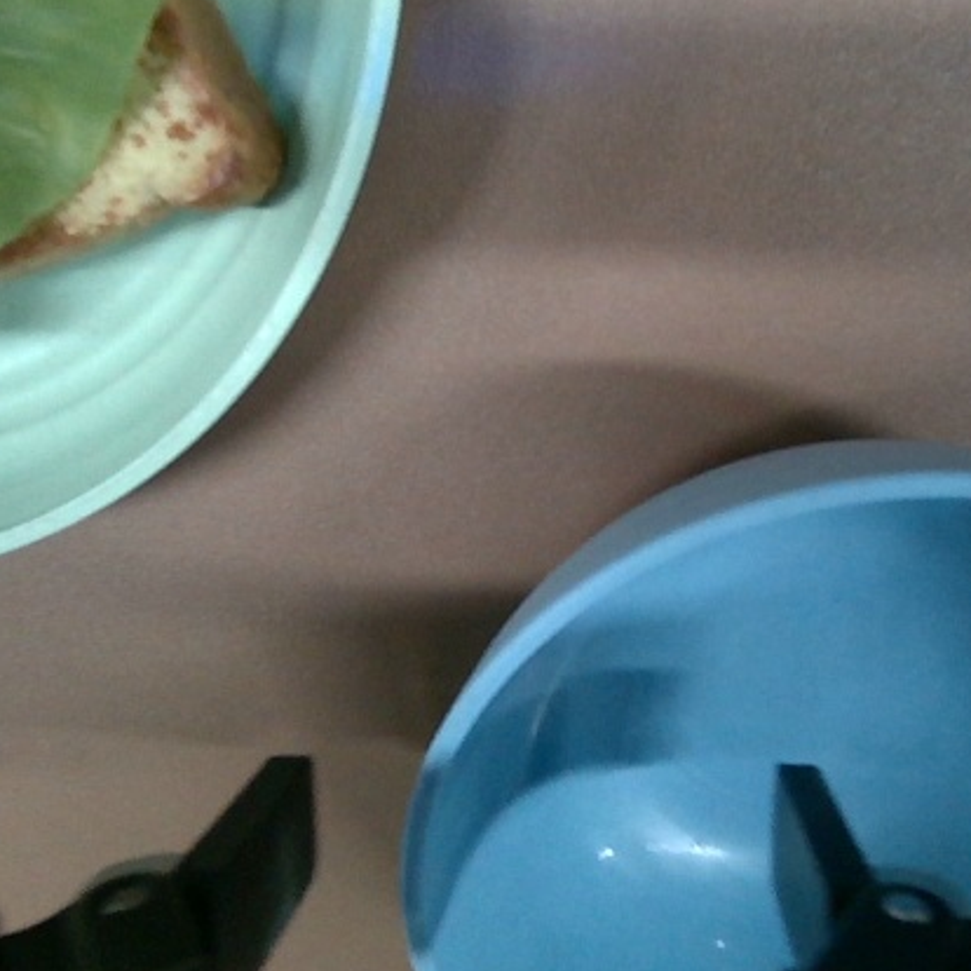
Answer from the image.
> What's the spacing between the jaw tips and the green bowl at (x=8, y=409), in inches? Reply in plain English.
The distance separating the green bowl at (x=8, y=409) from the fingertips is 4.5 inches.
